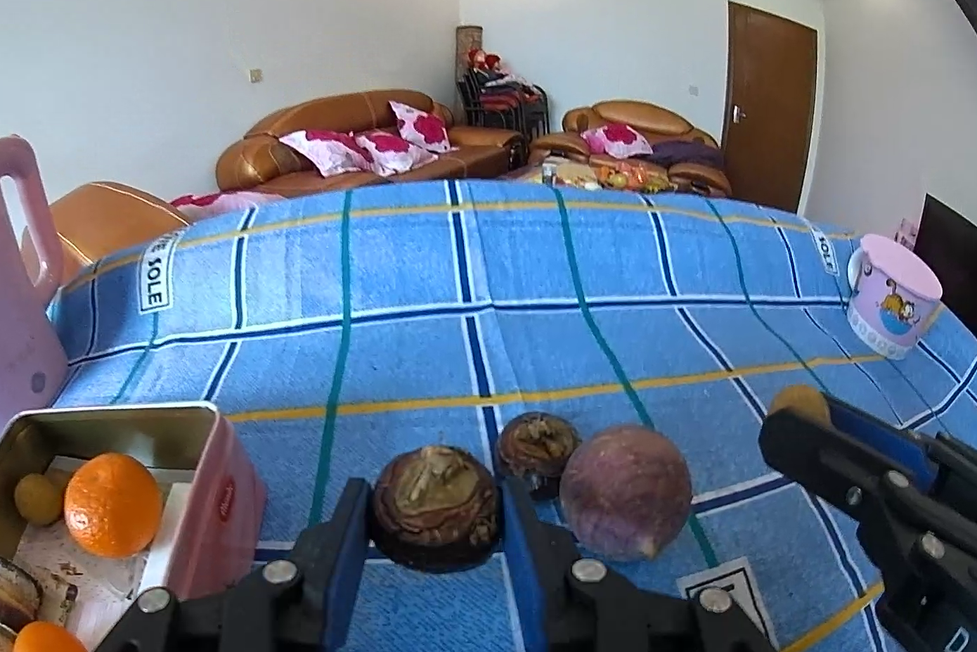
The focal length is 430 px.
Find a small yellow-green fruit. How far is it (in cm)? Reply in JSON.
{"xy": [800, 397], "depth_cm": 9.6}
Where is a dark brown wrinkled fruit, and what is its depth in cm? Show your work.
Position in the image: (433, 517)
Opposite edges: (372, 508), (499, 508)
Apparent span = 499 - 372 = 127 px
True span ≈ 3.3 cm
Depth = focal length * true span / apparent span = 430 * 3.3 / 127 = 11.2 cm
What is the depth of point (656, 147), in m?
2.548
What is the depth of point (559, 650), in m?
0.064
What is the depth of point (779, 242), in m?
0.282
